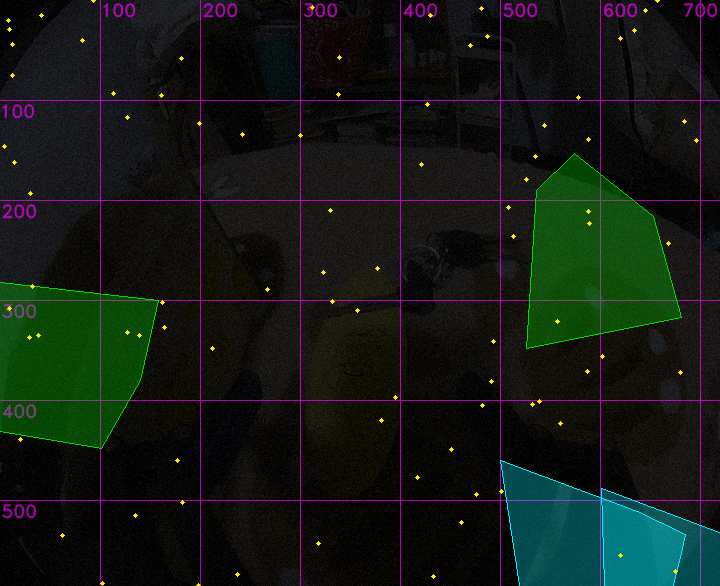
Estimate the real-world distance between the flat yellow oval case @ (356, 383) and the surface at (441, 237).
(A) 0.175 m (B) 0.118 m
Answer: (B) 0.118 m
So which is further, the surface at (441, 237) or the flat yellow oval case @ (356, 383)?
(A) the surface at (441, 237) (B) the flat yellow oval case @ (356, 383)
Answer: (A) the surface at (441, 237)
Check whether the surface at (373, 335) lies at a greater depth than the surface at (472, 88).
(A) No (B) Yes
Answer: (A) No
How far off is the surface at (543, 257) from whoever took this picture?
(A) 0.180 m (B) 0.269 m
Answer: (A) 0.180 m
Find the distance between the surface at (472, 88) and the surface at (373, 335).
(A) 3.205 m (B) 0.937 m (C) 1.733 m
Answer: (B) 0.937 m
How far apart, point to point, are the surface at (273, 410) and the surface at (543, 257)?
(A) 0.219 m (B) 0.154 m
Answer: (A) 0.219 m
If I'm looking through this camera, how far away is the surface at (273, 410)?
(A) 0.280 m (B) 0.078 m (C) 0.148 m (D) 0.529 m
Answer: (C) 0.148 m
